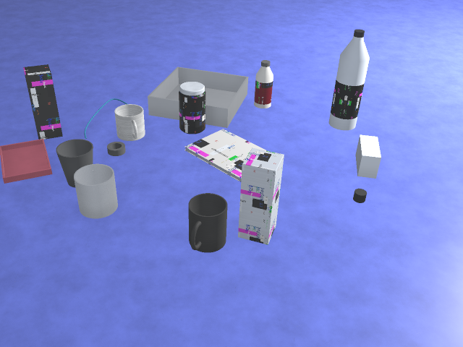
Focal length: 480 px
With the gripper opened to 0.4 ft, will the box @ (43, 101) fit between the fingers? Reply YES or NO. YES
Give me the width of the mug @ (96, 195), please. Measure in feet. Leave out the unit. 0.3
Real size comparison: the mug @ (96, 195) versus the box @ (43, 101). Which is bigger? box
